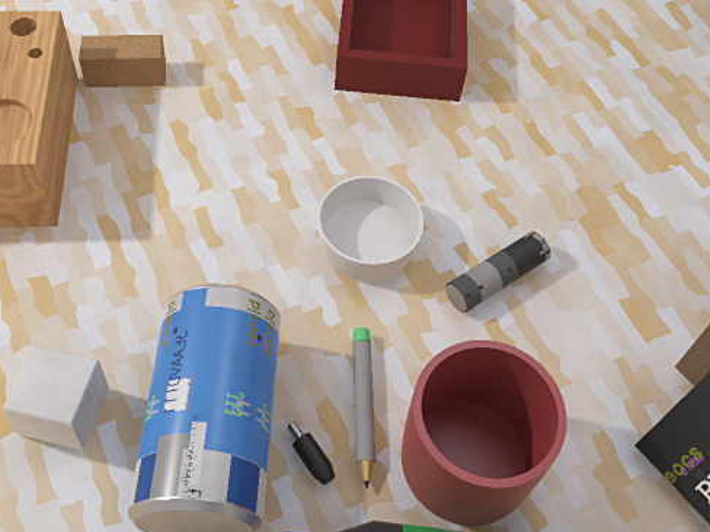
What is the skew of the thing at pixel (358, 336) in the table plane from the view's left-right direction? 88°.
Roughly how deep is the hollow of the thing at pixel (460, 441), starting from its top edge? 6.8 centimeters.
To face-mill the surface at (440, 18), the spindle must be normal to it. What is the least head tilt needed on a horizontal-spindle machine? 90°.
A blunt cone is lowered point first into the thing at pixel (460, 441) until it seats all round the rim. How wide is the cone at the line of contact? 6.9 centimeters.
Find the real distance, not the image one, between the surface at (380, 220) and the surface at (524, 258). 9.6 centimeters.
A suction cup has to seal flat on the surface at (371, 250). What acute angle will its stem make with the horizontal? 90°.
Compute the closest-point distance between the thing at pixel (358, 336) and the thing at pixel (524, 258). 5.6 centimeters.
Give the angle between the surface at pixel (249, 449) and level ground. 49°.
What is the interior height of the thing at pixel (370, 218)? 2.3 centimeters.
